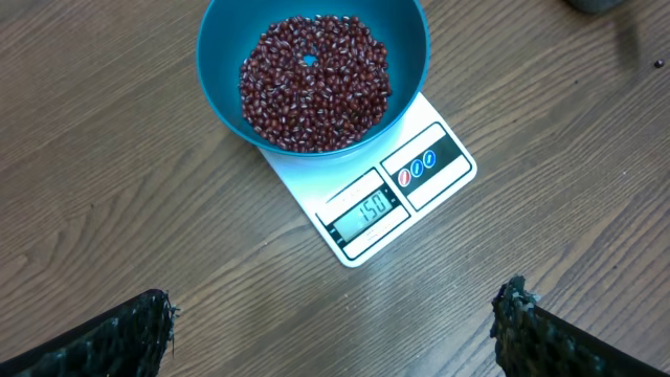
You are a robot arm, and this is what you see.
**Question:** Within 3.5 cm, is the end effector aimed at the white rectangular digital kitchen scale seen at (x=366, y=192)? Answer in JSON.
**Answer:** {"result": false}

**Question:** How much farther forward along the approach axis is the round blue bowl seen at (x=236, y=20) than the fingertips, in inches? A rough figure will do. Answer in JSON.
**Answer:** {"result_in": 9}

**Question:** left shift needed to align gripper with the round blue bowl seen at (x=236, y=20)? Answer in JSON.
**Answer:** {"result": true}

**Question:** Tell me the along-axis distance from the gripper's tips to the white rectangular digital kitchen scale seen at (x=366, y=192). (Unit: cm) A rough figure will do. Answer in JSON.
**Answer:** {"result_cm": 20}

